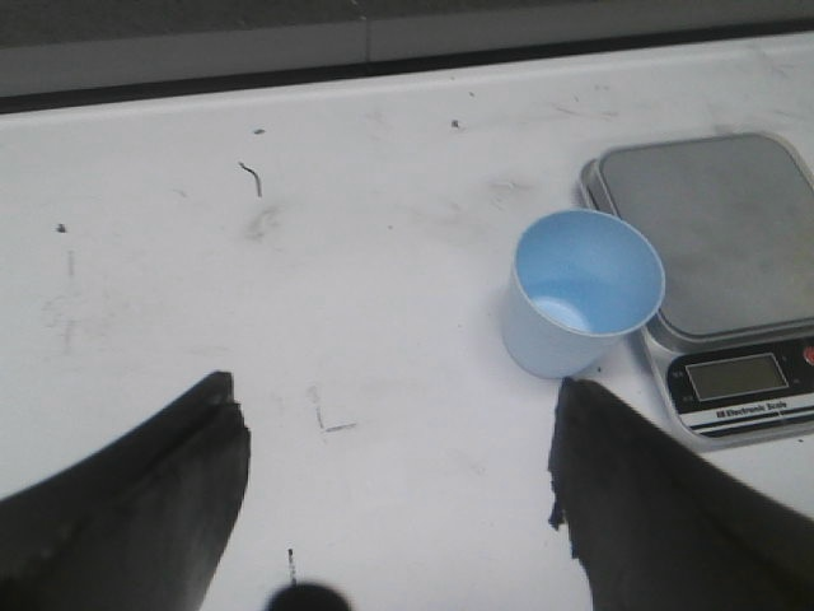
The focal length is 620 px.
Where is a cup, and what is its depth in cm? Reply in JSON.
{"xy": [586, 283], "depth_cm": 37.5}
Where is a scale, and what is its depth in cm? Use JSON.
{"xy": [721, 204], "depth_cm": 39.6}
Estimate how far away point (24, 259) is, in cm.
39.6
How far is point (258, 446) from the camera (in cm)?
34.3
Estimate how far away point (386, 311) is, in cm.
39.0
